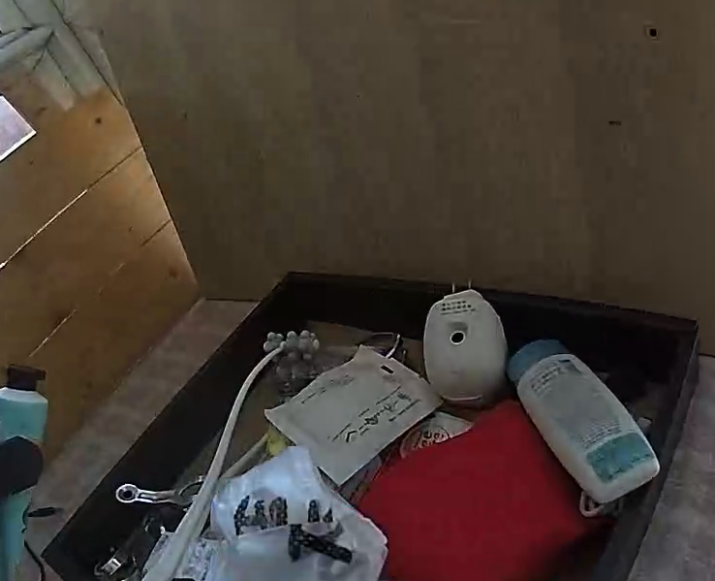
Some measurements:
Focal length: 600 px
Question: Give the depth of the point at x=390, y=228 relative to the camera. Measure in mm.
Answer: It's 475 mm away.

Question: Please tell me the depth of the point at x=97, y=155 as seen from the camera. Measure in mm.
Answer: 629 mm or so.

Question: what is distance of the point at x=304, y=395 to the camera
Measure in mm.
Answer: About 393 mm.

Question: Need depth of the point at x=23, y=328 from the camera. Measure in mm.
Answer: That's 546 mm.

Question: I'm trying to tell which is farther from the camera, the point at x=574, y=435 or the point at x=272, y=320.
Answer: The farther one is the point at x=272, y=320.

